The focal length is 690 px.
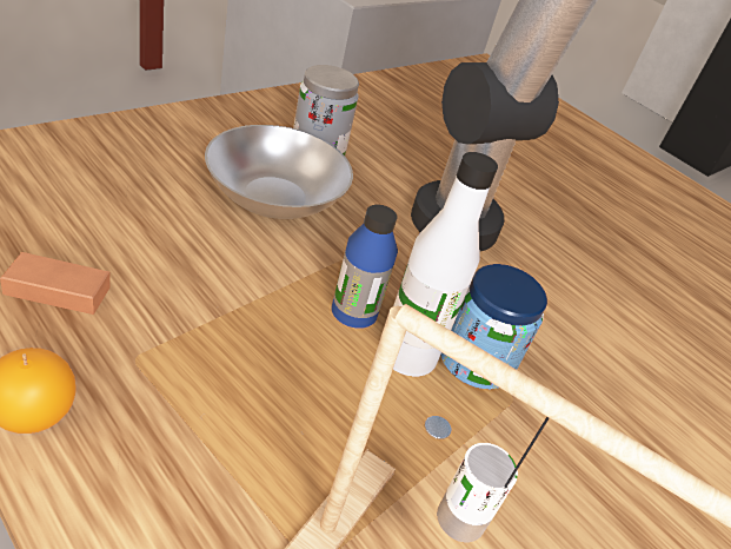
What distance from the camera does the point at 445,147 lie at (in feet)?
3.45

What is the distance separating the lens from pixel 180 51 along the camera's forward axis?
2559 millimetres

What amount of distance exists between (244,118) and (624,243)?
567mm

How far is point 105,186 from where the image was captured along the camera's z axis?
31.56 inches

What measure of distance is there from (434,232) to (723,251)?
0.61 metres

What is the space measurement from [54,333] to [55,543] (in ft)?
0.67

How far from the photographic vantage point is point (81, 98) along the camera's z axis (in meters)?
2.17

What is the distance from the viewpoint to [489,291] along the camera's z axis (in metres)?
0.63

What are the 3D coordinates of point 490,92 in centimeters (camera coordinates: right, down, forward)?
(13.1, -19.2, 72.0)

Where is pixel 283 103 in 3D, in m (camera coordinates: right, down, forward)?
(-0.126, -0.262, 1.048)

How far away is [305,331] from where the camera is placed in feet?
2.27

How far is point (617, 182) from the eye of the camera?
1088 mm

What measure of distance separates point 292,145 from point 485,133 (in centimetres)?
27.4

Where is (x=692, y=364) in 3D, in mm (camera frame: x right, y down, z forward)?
(376, 103, 785)

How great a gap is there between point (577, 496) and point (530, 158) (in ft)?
2.01

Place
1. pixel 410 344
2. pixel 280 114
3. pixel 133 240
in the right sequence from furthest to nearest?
pixel 280 114
pixel 133 240
pixel 410 344

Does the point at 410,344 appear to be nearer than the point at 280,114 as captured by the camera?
Yes

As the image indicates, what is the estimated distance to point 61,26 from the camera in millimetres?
2504

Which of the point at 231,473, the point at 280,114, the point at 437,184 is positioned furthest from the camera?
the point at 280,114

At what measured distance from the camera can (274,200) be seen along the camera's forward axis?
2.773 ft

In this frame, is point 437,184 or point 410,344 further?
point 437,184

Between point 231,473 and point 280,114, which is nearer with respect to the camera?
point 231,473

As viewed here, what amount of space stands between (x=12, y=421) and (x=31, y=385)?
0.03 m
